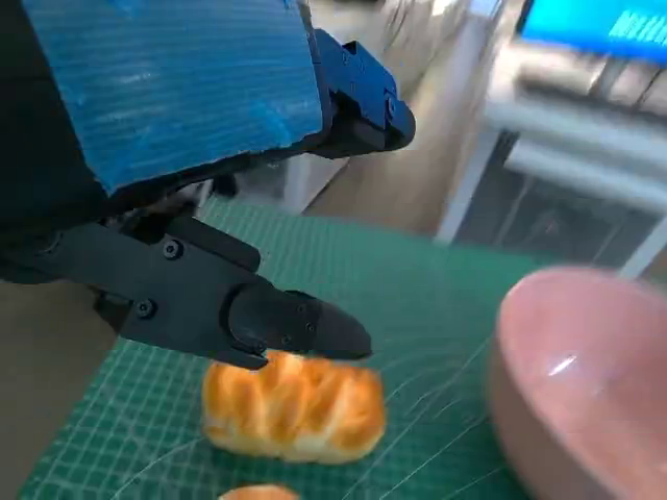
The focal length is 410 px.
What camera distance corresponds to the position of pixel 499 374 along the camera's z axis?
0.742 feet

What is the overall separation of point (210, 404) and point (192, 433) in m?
0.04

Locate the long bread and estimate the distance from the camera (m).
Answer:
[293,407], 0.226 m

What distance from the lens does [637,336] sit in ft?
1.02

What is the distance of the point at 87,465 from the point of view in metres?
0.23

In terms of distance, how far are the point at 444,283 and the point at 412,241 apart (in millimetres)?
71

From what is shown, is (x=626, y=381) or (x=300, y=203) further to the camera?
(x=300, y=203)

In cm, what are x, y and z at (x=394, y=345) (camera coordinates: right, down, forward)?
(5.2, 7.7, 33.9)

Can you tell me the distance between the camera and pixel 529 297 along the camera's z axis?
296mm

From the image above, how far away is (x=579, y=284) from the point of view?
0.31 metres

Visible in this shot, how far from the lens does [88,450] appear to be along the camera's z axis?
0.23m

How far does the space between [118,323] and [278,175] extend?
1.14 meters

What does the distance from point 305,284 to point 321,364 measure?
0.13m

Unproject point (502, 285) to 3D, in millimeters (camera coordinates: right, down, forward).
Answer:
(181, 35, 433)

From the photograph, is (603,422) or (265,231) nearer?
(603,422)

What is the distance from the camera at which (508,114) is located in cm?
67.5

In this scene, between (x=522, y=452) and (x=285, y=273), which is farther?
(x=285, y=273)

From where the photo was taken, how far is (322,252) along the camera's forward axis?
0.42 metres
